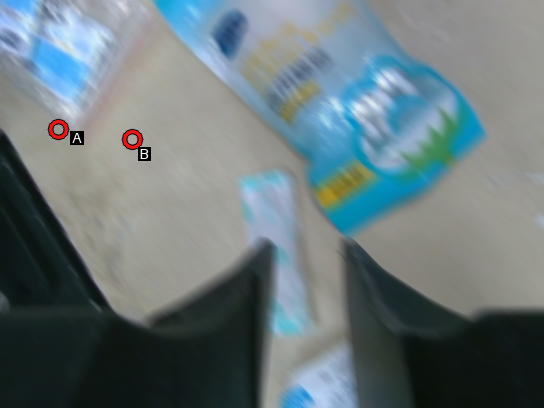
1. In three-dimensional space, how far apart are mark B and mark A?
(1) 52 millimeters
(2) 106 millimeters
1
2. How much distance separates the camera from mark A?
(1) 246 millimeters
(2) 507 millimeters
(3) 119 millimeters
1
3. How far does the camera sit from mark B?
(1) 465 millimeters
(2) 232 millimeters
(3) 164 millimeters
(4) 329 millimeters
2
